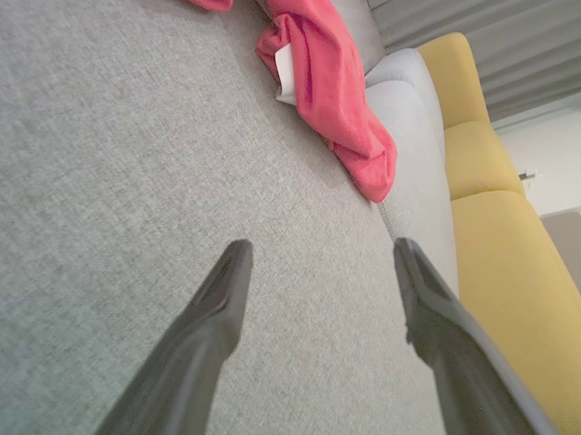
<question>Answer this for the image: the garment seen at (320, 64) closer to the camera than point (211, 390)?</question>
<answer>nope</answer>
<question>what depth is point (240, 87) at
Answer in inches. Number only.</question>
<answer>8.3</answer>
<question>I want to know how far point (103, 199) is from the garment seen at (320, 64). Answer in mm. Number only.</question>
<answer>153</answer>
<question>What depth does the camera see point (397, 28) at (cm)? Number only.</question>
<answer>336.4</answer>
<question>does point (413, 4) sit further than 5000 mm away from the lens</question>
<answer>nope</answer>
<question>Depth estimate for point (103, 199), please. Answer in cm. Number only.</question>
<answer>12.6</answer>
